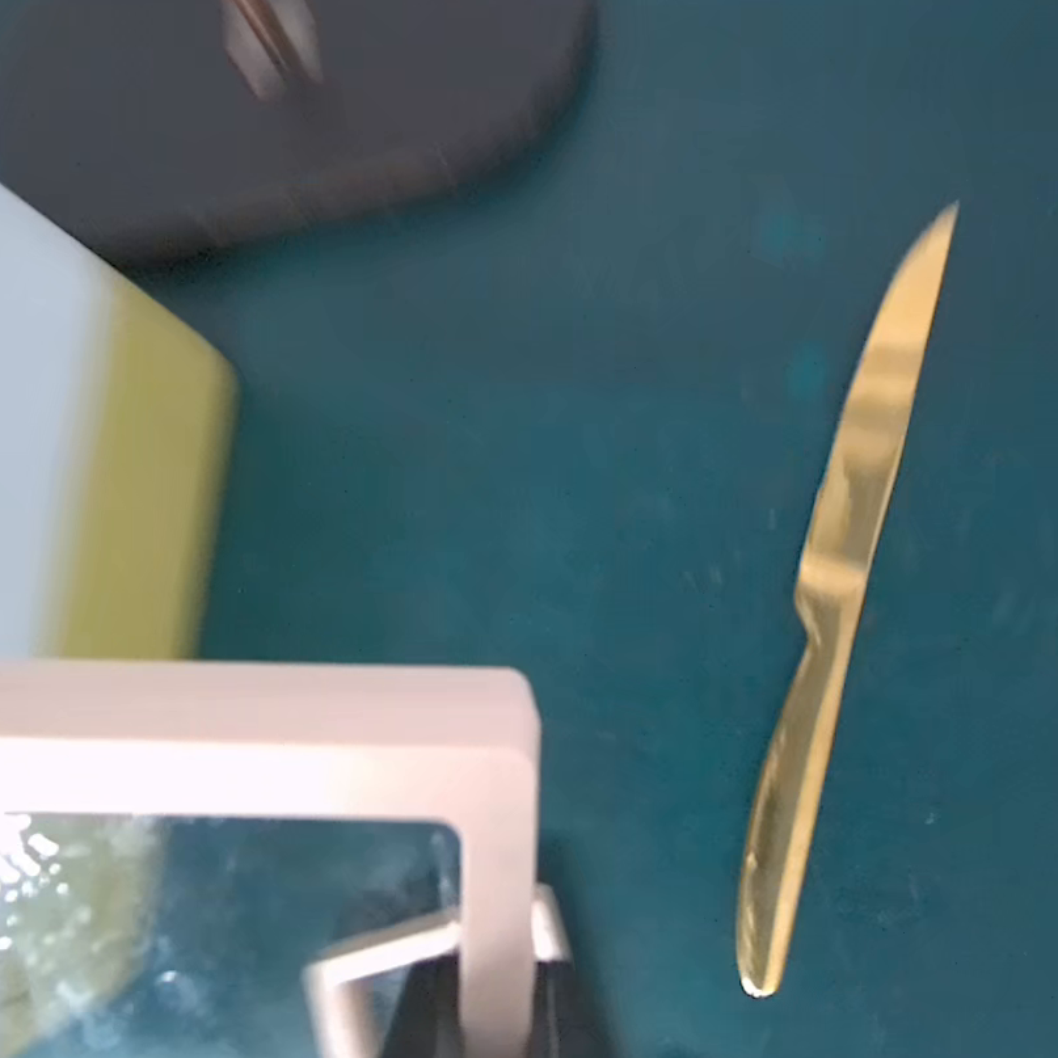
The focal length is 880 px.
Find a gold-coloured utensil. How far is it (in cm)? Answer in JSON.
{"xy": [854, 498], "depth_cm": 25.9}
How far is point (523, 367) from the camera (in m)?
0.282
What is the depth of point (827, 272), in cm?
27.1
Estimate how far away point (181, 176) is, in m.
0.290
